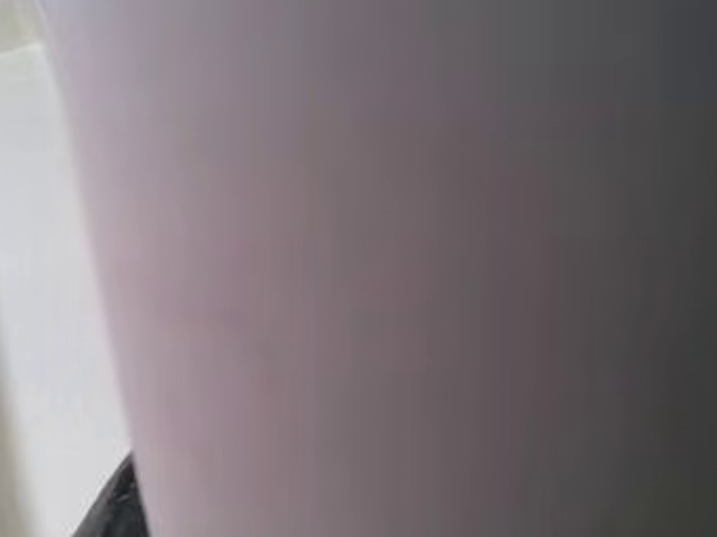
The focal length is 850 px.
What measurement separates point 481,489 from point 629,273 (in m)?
0.02

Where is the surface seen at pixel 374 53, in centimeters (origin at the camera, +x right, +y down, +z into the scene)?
(0.1, -1.2, 5.0)

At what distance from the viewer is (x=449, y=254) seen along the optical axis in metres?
0.05

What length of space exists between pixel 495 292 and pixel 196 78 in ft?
0.07

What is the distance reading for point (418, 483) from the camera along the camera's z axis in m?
0.05

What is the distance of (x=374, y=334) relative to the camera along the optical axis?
0.172 ft

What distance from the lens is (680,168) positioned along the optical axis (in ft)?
0.16

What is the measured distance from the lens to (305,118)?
51 mm

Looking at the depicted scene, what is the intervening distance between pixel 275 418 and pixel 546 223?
0.02m

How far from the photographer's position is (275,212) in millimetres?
53

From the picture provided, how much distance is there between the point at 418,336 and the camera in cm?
5.2

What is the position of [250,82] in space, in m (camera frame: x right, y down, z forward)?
(-0.007, -0.011, 0.052)

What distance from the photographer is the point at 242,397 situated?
0.06 m

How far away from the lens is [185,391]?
5.9cm

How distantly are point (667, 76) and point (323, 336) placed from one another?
0.081ft

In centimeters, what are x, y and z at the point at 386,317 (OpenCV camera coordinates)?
(0.2, 0.3, 5.2)
